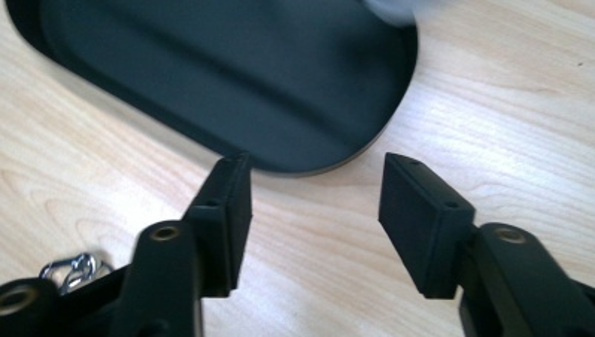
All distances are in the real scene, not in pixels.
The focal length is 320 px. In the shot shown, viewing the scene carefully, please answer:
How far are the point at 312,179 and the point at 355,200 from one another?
0.100 ft

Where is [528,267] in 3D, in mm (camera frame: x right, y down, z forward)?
(44, 19, 62)

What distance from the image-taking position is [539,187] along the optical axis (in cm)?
19.6

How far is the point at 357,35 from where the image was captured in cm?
22.0

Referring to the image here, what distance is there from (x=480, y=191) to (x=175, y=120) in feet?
0.67

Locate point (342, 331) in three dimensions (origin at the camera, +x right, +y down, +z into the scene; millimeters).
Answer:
(27, 99, 196)

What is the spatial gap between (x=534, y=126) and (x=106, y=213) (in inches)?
11.29

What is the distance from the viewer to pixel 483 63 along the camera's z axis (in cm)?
21.0

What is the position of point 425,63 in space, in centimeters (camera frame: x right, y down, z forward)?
(8.4, -6.9, 21.4)

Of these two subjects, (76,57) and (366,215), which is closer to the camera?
(366,215)

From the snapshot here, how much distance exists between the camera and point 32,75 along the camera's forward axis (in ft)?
0.81

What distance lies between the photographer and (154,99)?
0.23 metres

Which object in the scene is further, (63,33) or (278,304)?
(63,33)

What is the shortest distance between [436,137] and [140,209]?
0.664ft

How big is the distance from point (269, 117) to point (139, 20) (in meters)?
0.13

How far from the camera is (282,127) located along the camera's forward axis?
0.712 feet

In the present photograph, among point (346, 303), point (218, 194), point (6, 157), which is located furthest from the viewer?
point (6, 157)

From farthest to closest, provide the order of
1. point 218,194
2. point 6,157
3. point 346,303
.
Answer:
point 6,157
point 346,303
point 218,194

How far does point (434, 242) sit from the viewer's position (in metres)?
0.08

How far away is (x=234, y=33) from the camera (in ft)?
0.75

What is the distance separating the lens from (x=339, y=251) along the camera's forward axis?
203mm

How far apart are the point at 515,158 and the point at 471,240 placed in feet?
0.51

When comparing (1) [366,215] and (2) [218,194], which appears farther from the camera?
(1) [366,215]
